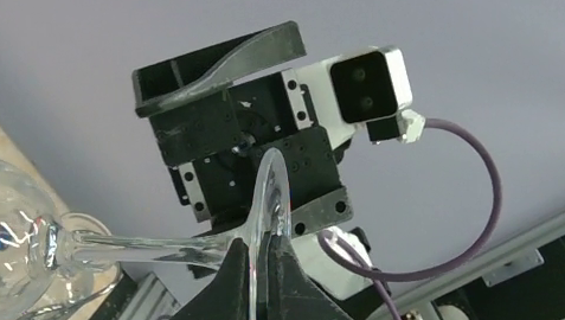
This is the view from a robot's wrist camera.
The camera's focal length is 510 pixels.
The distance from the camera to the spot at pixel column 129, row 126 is 92.5 cm.
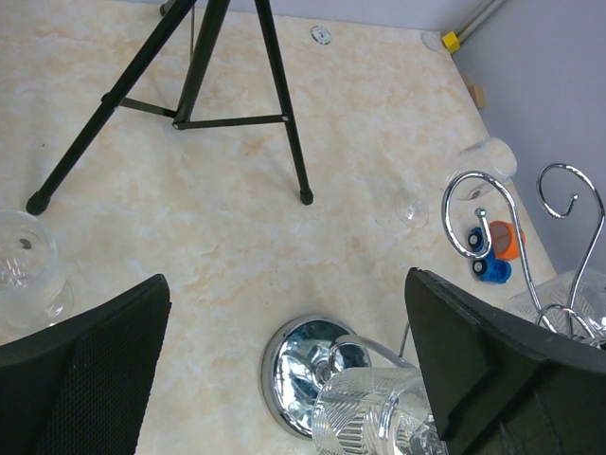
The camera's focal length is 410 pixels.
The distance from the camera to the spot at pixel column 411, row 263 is 64.4 cm.
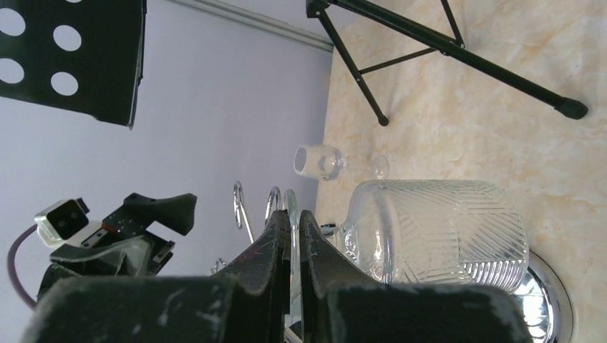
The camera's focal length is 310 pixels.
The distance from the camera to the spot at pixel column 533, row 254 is 35.8 cm.
